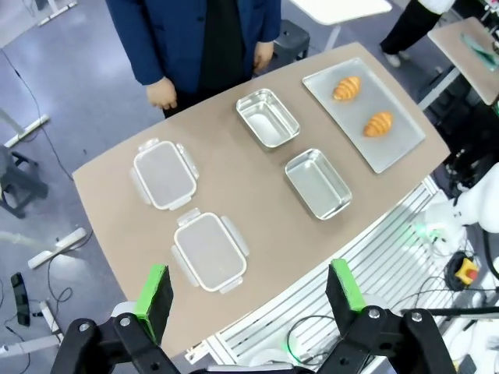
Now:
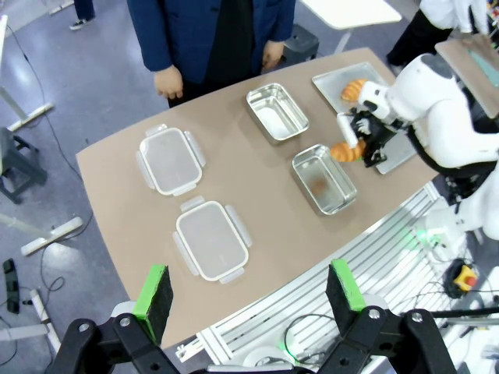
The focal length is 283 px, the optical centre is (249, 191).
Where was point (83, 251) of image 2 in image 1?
[89, 261]
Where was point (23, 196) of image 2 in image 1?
[26, 210]
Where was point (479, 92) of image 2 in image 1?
[474, 78]
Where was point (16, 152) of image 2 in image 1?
[15, 168]
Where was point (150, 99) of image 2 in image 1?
[144, 105]
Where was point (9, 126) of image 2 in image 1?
[6, 142]
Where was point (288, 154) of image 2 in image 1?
[280, 160]
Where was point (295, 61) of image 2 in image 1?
[286, 60]
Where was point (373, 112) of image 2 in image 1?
moved
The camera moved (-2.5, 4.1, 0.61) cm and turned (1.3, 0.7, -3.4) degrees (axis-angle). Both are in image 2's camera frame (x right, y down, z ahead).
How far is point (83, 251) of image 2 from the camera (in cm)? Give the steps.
Match in image 1: (89, 261)
Lens distortion: too large to triangulate
Depth ~ 146.8 cm
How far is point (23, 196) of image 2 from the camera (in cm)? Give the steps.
Match in image 1: (26, 210)
Lens distortion: too large to triangulate
Depth ~ 150.7 cm
